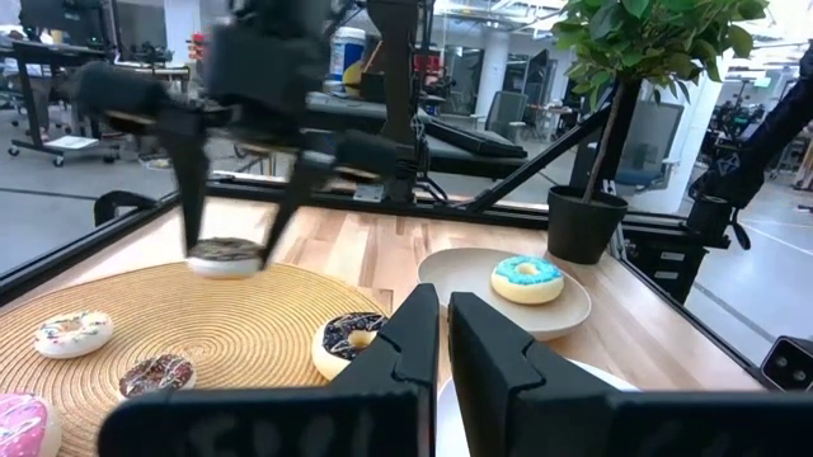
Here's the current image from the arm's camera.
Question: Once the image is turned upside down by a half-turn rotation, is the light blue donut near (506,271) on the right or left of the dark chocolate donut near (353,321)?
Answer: Left

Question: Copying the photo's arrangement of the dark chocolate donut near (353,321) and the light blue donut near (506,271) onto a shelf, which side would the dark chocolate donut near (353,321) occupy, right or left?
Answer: Left

